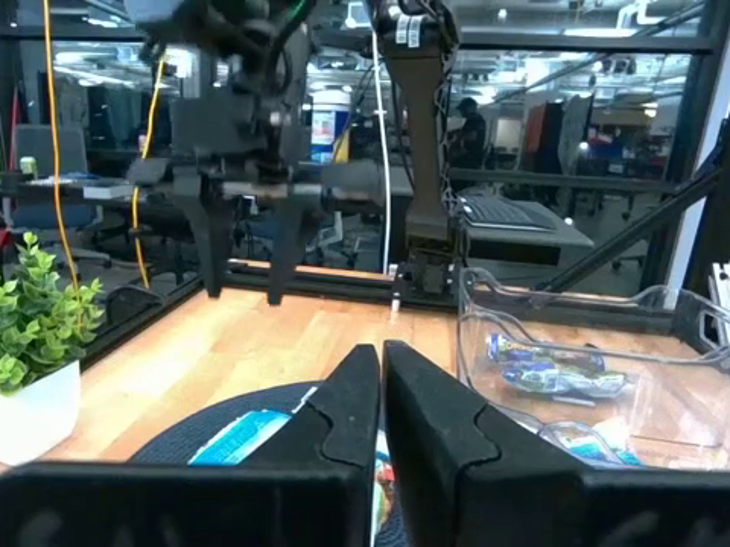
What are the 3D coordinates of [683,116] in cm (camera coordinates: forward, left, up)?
(328.6, -200.5, 99.7)

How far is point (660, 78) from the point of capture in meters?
3.256

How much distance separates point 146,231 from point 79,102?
1.988 metres

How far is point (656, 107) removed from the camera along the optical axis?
3298mm

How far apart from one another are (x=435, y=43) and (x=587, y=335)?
1.446 feet

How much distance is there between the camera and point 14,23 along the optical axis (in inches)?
124.93

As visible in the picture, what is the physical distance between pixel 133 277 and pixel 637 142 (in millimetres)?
3412

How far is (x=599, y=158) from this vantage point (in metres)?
3.412

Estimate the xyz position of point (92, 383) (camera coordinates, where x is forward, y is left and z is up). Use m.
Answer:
(0.464, 0.272, -0.110)

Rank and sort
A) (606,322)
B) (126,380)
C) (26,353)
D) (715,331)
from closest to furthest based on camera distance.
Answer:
(26,353)
(126,380)
(715,331)
(606,322)

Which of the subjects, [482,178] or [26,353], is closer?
[26,353]

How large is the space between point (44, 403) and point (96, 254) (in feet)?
11.372

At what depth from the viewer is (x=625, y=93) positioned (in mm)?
3303

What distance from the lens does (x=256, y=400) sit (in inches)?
18.02

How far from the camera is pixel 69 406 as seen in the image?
367 mm

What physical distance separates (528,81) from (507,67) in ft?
0.548

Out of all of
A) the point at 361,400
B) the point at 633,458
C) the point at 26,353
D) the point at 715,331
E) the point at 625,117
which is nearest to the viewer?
the point at 361,400

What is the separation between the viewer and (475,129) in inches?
135.73

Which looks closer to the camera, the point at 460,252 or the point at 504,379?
the point at 504,379

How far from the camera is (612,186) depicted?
3.441 metres

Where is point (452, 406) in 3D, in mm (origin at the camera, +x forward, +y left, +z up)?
(74, -13, -20)

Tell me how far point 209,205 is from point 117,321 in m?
0.329

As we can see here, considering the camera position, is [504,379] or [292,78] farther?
[504,379]
